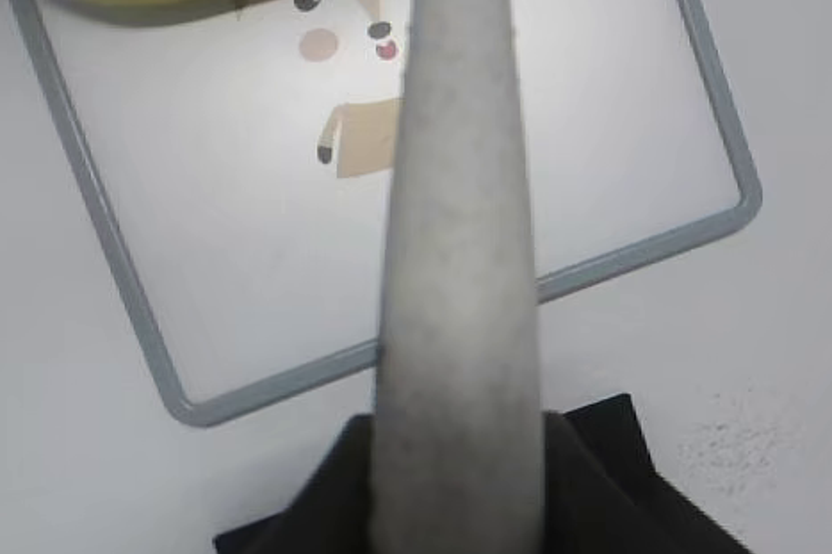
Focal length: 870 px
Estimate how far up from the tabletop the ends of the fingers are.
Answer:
The tips are 18.8 cm up.
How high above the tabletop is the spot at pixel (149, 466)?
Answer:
Its height is 0.0 cm.
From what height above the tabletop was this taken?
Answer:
The camera is at 30.8 cm.
